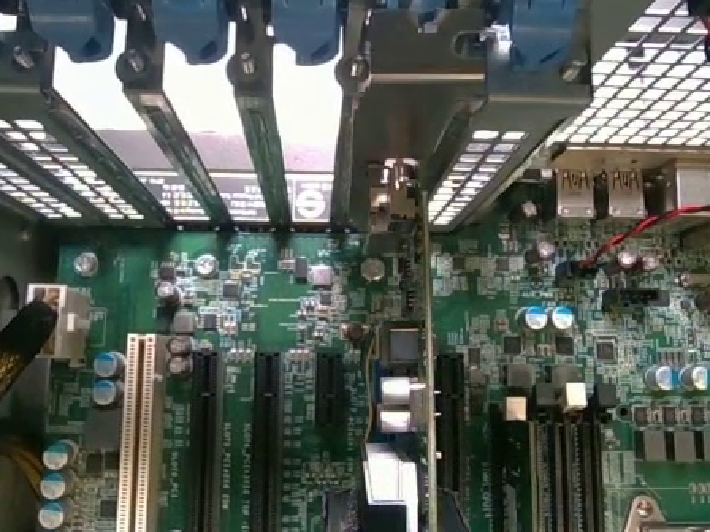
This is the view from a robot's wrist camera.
deeper object, the spot at pixel 379,53 vs the spot at pixel 604,195: spot at pixel 604,195
lens-to-spot at pixel 709,35 distance (inches): 5
the spot at pixel 707,246 minus the spot at pixel 495,98 depth (inches): 4
3D dist the spot at pixel 124,163 to the spot at pixel 709,35 (inches): 5
the spot at pixel 124,163 camera range (inches): 6
depth of the spot at pixel 531,252 (inches): 9
